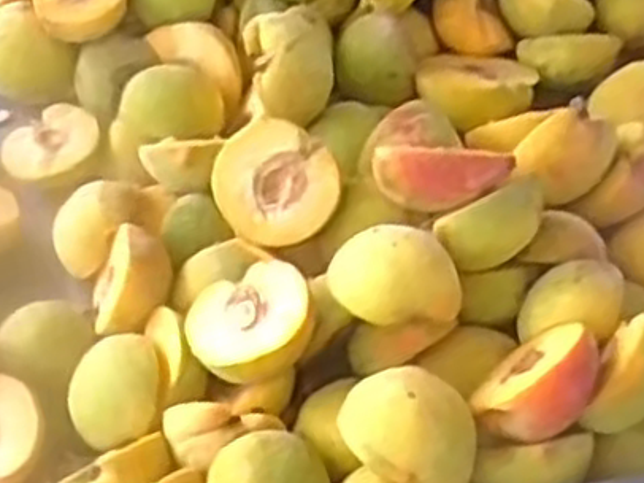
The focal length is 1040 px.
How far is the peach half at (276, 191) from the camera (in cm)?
52.2
